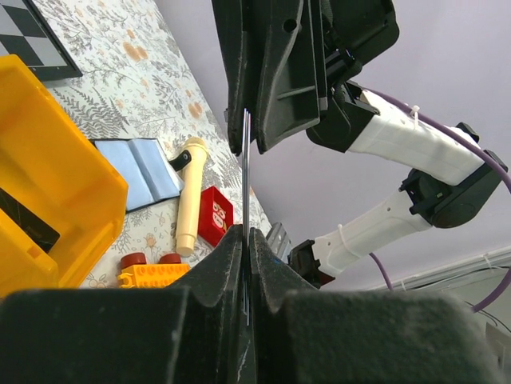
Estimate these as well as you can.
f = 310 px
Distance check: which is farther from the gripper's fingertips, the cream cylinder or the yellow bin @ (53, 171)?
The cream cylinder
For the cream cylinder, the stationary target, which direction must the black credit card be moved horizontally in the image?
Right
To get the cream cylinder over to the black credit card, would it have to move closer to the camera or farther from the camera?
Closer
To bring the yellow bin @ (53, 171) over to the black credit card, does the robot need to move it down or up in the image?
Down
